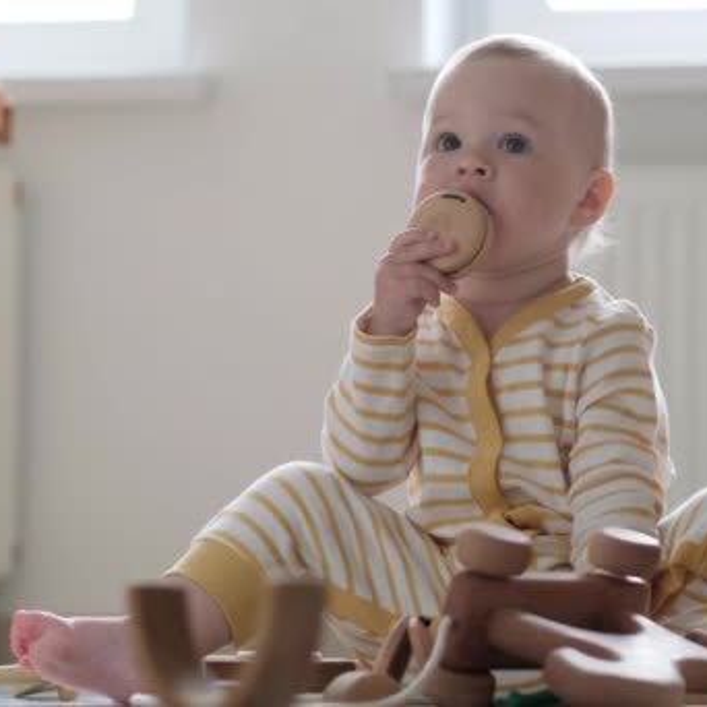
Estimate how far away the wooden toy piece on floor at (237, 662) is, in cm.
152.3
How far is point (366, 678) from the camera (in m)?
1.399
